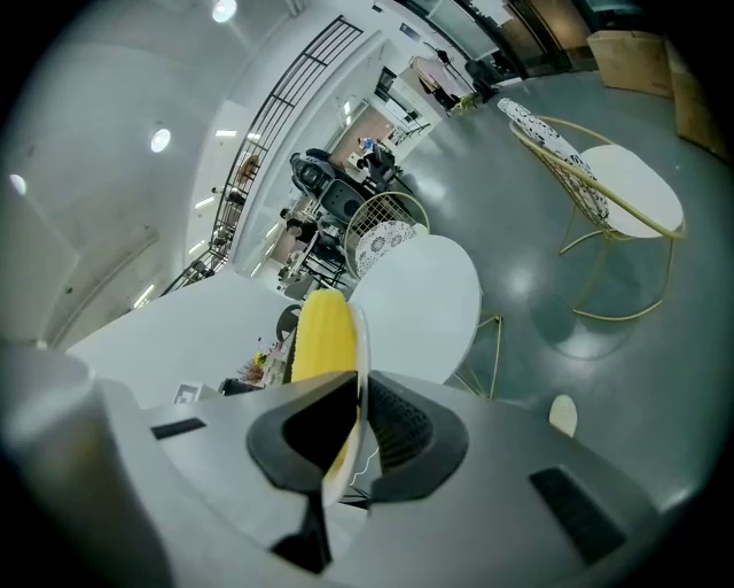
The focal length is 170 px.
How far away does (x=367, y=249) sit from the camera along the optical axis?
1028 mm

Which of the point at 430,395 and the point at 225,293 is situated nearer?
the point at 430,395

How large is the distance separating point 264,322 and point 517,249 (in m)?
3.443

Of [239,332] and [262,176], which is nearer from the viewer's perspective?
[239,332]

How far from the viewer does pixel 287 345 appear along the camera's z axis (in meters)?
1.226

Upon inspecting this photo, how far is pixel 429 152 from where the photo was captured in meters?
2.624

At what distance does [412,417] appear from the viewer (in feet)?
0.222

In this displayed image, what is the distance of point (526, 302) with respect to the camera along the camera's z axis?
25.46 inches

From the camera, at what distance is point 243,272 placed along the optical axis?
16.213 feet

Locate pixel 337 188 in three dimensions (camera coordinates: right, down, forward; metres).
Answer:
(-0.253, -0.885, 1.403)

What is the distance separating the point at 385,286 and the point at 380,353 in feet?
0.677

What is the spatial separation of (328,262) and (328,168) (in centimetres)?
201.8

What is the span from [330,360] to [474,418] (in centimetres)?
9.3

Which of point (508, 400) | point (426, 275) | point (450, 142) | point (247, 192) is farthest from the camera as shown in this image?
point (247, 192)

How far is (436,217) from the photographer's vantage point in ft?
5.126

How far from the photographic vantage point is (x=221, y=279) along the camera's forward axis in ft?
9.595

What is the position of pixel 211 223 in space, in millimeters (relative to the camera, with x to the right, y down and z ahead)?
(-4752, -2013, 4090)
